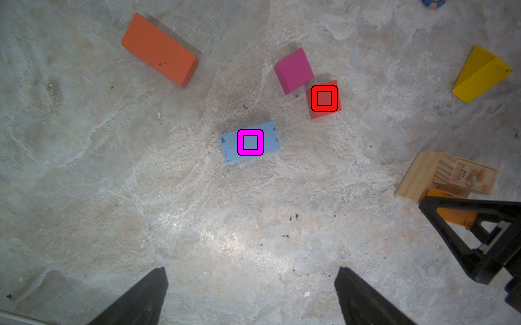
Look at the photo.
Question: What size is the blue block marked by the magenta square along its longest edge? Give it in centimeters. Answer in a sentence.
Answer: Measured along its longest side, the blue block marked by the magenta square is about 6.0 cm.

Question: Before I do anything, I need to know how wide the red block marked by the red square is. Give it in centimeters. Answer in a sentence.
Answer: The span of the red block marked by the red square from edge to edge is 3.3 cm.

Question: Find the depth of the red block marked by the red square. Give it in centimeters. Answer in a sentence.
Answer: The range from the camera to the red block marked by the red square is 19.2 cm.

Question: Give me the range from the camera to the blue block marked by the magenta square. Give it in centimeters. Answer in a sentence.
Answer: Measured from the camera, the blue block marked by the magenta square is 18.9 cm away.

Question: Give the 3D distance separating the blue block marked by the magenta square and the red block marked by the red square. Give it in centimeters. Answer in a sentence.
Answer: The distance of the blue block marked by the magenta square from the red block marked by the red square is about 9.0 cm.

